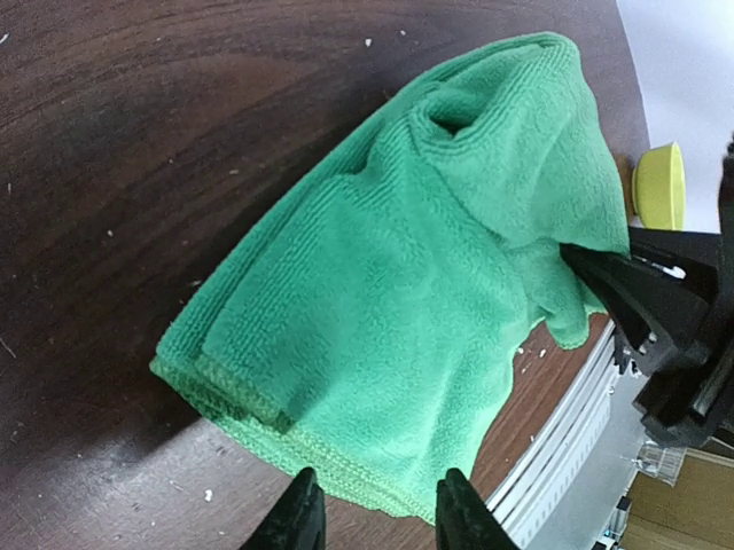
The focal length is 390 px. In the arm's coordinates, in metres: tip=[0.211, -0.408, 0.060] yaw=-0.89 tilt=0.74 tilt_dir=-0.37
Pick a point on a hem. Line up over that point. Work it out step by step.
Hem: pixel (345, 470)
Where the gripper would land: (327, 447)
Offset right in the picture ~ 0.007 m
Offset up in the picture ~ -0.012 m
Picture right, in the arm's axes = (cos(yaw), sin(yaw)) = (cos(-0.89), sin(-0.89)) = (0.629, -0.777)
Picture up, in the arm's axes = (-sin(yaw), cos(yaw)) = (0.777, 0.629)
Move = offset right * picture right + offset up * picture up = 0.007 * (0.629, -0.777) + (-0.012) * (0.777, 0.629) = (-0.005, -0.013) m
Goal = tip + move = (0.211, -0.408) + (-0.005, -0.013) = (0.206, -0.421) m
Distance to move = sqrt((-0.005)**2 + (-0.013)**2) = 0.014 m
Lined up already (within 0.02 m)? 0.014 < 0.02, so yes
